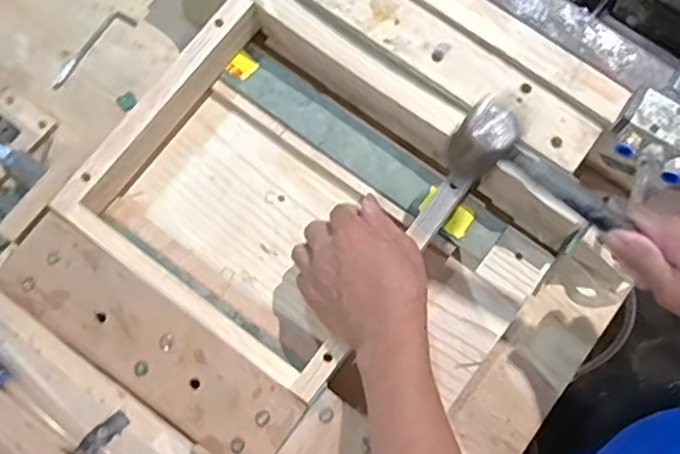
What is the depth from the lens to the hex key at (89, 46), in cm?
64.9
